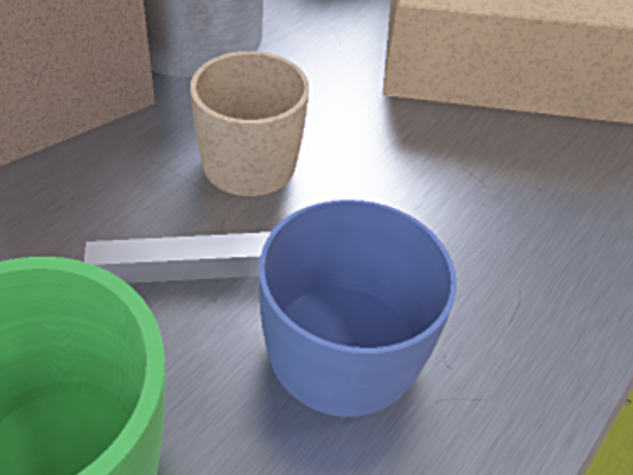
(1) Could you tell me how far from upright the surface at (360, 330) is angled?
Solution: 90 degrees
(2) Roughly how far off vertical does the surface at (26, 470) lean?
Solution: 90 degrees
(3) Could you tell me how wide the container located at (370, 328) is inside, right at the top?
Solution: 5.7 cm
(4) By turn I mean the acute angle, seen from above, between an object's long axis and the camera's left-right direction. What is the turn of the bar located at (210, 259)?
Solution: 8 degrees
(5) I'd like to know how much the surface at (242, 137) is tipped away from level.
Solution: 89 degrees
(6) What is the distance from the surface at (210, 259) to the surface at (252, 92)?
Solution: 8.8 cm
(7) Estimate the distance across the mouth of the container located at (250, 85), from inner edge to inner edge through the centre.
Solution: 4.3 cm
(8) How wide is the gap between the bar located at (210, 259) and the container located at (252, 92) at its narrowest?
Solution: 3.0 cm
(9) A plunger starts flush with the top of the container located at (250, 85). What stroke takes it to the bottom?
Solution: 3.8 cm
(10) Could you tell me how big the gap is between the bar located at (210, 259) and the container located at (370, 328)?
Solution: 1.0 cm
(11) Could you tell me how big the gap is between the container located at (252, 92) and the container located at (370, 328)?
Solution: 4.8 cm
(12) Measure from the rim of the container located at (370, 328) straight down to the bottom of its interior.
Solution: 4.2 cm
